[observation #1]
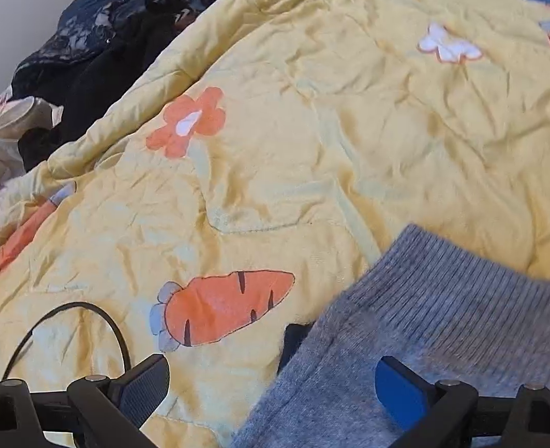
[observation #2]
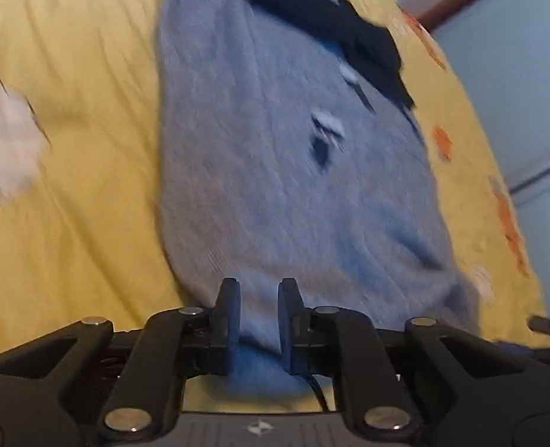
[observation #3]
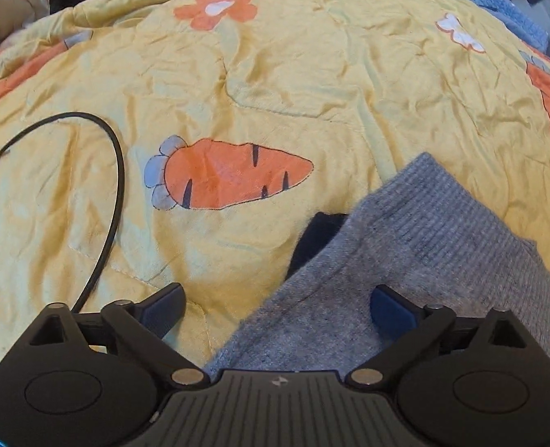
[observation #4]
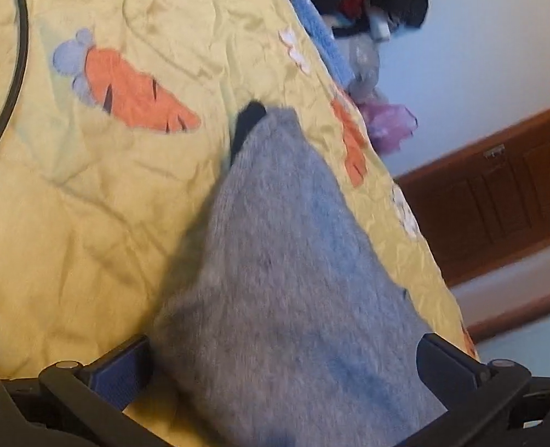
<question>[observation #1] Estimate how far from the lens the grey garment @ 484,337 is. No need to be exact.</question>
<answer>That's 16 cm.</answer>
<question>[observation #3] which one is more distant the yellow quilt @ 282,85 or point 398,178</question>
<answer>The yellow quilt @ 282,85 is the farther one.</answer>
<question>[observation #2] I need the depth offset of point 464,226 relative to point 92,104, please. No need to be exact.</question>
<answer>Point 464,226 sits 36 cm further back.</answer>
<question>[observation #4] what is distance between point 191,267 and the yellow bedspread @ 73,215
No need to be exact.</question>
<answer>About 6 cm apart.</answer>
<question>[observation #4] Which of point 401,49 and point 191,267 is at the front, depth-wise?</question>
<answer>That's point 191,267.</answer>
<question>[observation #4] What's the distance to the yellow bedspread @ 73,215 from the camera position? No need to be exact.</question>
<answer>I'd say 14 cm.</answer>
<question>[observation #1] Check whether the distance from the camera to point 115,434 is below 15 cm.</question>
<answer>Yes.</answer>
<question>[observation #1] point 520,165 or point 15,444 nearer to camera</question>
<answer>Point 15,444 is in front.</answer>
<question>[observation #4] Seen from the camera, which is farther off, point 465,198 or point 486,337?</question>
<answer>Point 465,198, I'd say.</answer>
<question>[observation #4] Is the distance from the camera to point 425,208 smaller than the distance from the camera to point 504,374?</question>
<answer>No.</answer>
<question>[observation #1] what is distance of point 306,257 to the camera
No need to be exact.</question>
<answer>About 23 cm from the camera.</answer>
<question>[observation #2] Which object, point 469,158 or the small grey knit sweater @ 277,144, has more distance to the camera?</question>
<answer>Farther: point 469,158</answer>
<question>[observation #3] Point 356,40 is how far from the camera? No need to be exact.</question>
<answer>About 23 cm.</answer>
